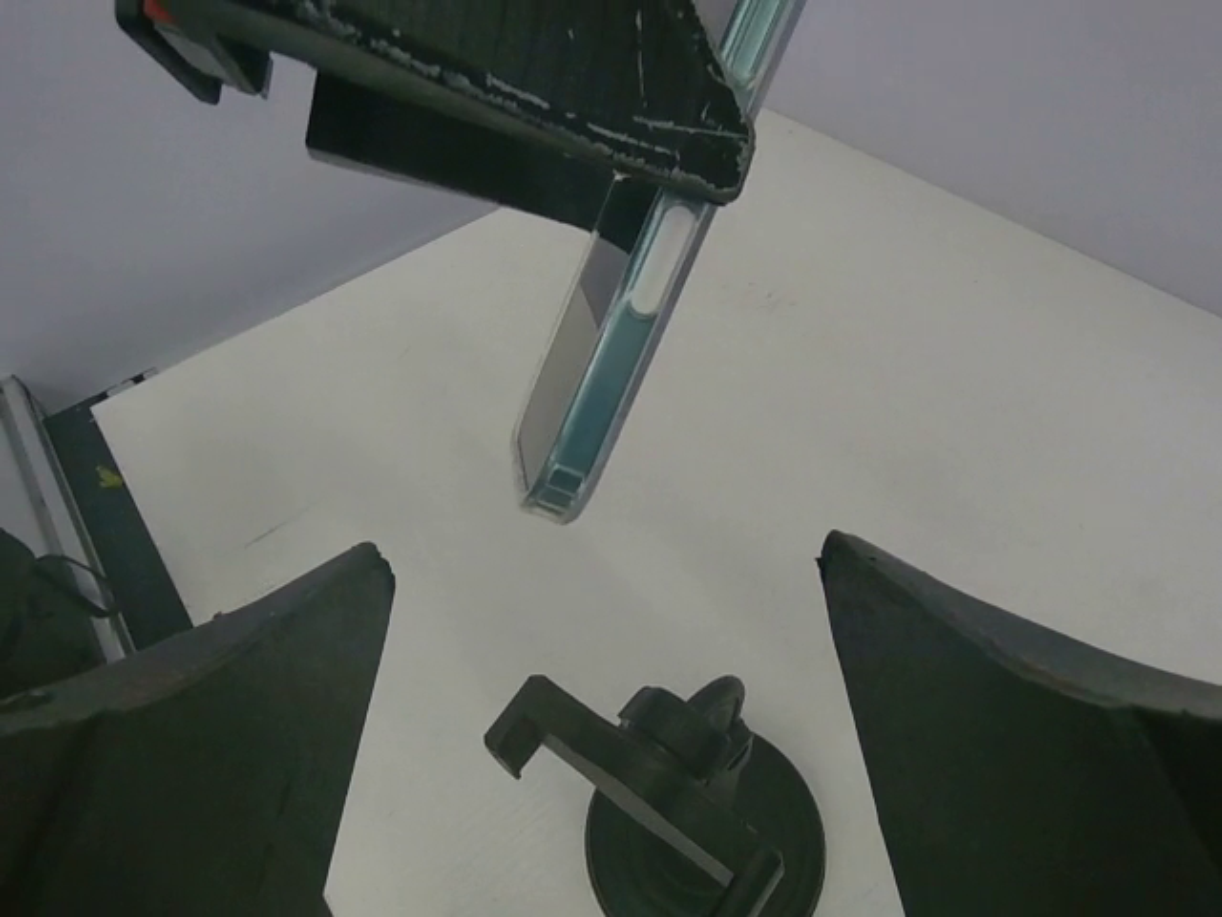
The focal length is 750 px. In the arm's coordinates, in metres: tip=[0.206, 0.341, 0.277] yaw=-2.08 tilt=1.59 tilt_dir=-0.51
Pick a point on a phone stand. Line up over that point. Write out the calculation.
Phone stand: at (678, 814)
Where the gripper would land: (606, 556)
Error right in the image ~ 0.013 m
Error up in the image ~ -0.033 m
Image right, in the arm's axes = (cos(yaw), sin(yaw)) = (cos(-2.08), sin(-2.08)) = (-0.487, -0.873)
Image up, in the arm's axes = (-sin(yaw), cos(yaw)) = (0.873, -0.487)
Move = error right * image right + error up * image up = 0.013 * (-0.487, -0.873) + (-0.033) * (0.873, -0.487) = (-0.035, 0.005) m
New position = tip + move = (0.206, 0.341) + (-0.035, 0.005) = (0.171, 0.346) m
Length of the move = sqrt((-0.035)**2 + 0.005**2) = 0.035 m
Lined up before the move (within 0.02 m)? 0.035 >= 0.02, so no
